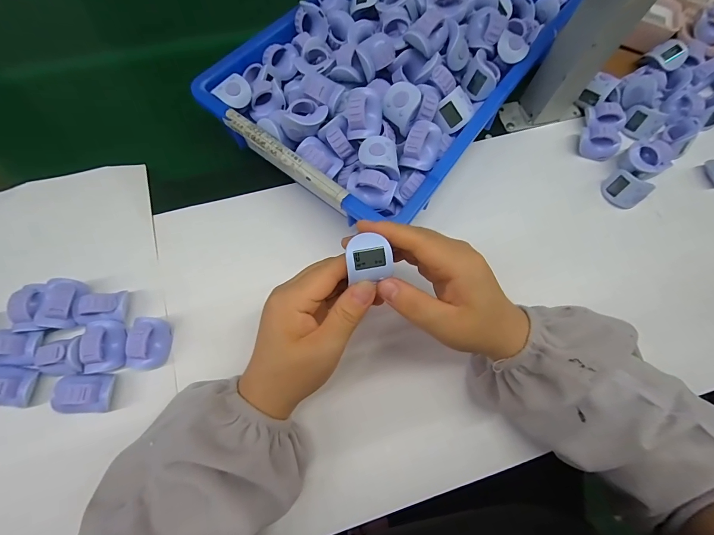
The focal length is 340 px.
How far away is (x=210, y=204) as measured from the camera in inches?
14.64

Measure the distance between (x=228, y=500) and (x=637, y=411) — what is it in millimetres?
275

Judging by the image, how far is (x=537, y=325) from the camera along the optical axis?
0.809 ft

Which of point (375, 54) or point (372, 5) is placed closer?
point (375, 54)

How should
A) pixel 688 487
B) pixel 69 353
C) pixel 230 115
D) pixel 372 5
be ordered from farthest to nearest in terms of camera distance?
pixel 372 5 → pixel 230 115 → pixel 69 353 → pixel 688 487

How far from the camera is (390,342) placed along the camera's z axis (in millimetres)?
307

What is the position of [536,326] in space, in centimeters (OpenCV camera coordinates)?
(13.0, 4.2, 24.6)

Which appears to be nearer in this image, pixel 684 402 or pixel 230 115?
pixel 684 402

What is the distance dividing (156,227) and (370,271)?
0.767 ft

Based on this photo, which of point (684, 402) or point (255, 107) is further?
point (255, 107)

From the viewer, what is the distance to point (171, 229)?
341 millimetres

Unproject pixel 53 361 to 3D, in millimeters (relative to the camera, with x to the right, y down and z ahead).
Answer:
(-238, 73, 266)

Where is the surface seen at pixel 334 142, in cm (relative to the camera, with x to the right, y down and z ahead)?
(-2.0, -11.1, 30.2)

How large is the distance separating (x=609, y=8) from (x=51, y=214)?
0.547 meters

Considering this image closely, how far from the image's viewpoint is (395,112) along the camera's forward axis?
0.962 ft

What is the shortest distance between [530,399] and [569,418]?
4.9cm

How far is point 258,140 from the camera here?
299 millimetres

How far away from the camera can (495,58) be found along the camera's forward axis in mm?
331

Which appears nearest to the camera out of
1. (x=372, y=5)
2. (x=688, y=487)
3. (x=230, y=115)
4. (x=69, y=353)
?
(x=688, y=487)

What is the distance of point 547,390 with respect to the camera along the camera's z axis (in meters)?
0.232

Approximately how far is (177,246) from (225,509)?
23.7 cm

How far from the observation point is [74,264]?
0.343m

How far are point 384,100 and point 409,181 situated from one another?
72 millimetres
